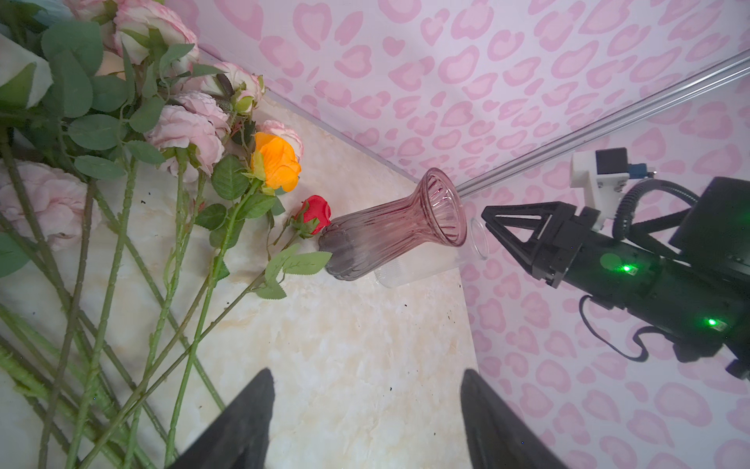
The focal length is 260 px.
Compared with the red rose at column 316, row 209, the pale pink flower at column 56, row 191 is, in distance from the camera, closer.
toward the vase at column 368, row 237, the camera-relative depth direction for the pale pink flower at column 56, row 191: farther
In this photo, the way the vase at column 368, row 237 must go, left or right, to reach the pale pink flower at column 56, row 191 is left.
Horizontal move in the image needed to bring the red rose at column 316, row 209 to the stem at column 74, row 310: left.
The stem at column 74, row 310 is the target; the vertical direction the vase at column 368, row 237 needs to travel in the image is down.
Relative to the stem at column 74, row 310, the red rose at column 316, row 209 in camera depth is farther.
